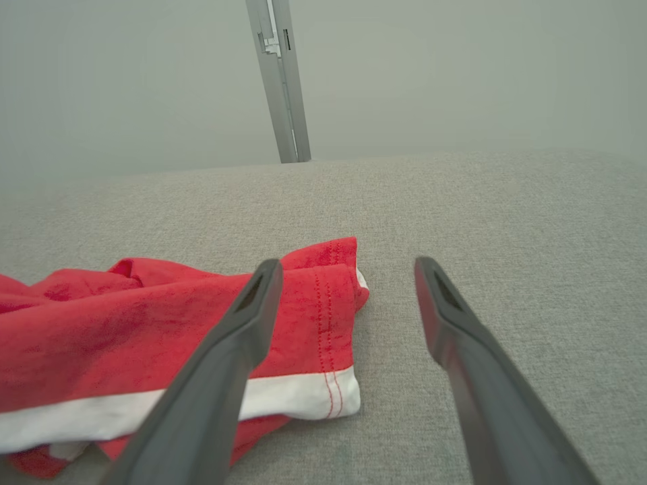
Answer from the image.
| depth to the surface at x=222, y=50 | 65 centimeters. |
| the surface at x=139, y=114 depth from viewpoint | 74 centimeters. |
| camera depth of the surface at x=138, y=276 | 20 centimeters. |
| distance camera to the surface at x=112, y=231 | 33 centimeters. |
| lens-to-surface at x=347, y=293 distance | 17 centimeters. |
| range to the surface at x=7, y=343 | 14 centimeters. |
